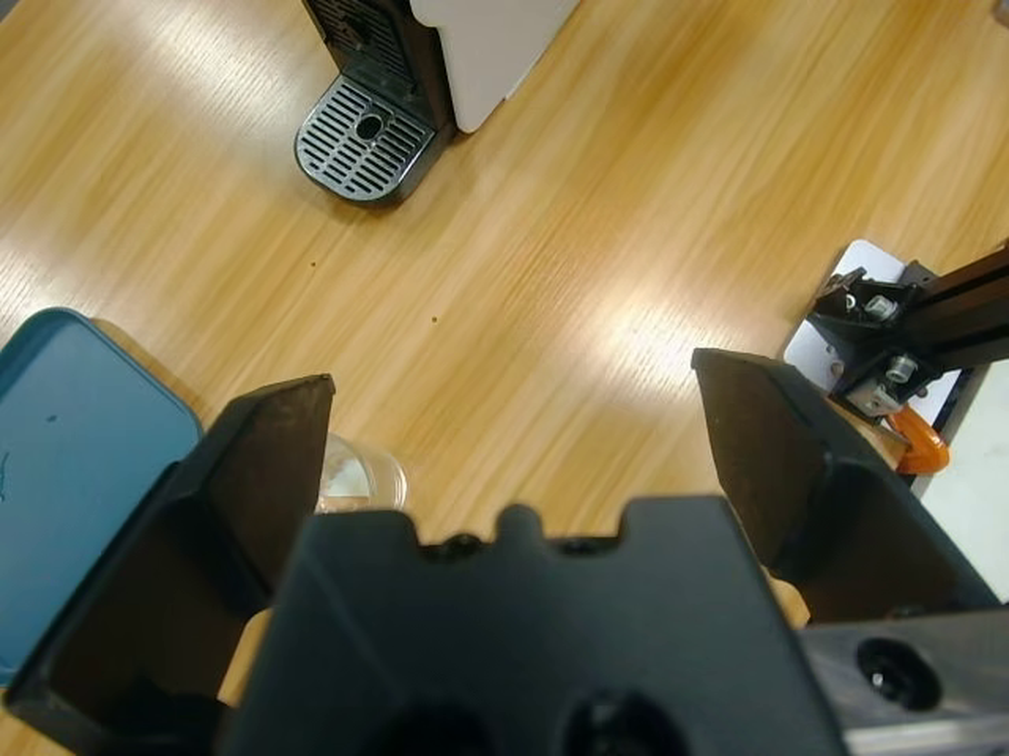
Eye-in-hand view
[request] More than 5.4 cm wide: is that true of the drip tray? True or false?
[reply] true
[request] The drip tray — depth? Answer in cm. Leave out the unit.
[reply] 32.1
